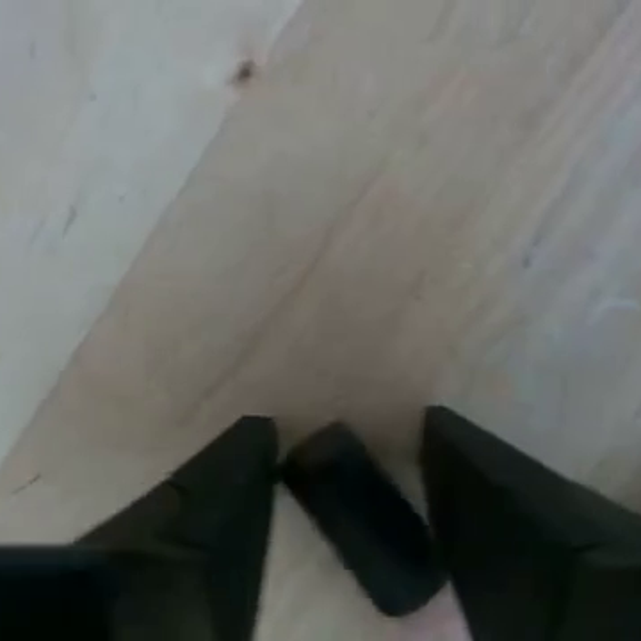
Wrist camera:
Query: what is distance of the dark bottle cap to the camera
(in centimeters)
Result: The camera is 9.1 cm from the dark bottle cap.
Query: Set the gripper width for the dark bottle cap: how wide is it (centimeters)?
Result: Close to 1.4 cm.
Query: What's the overall length of the dark bottle cap (centimeters)?
Result: I'd put the dark bottle cap at 3.3 cm.
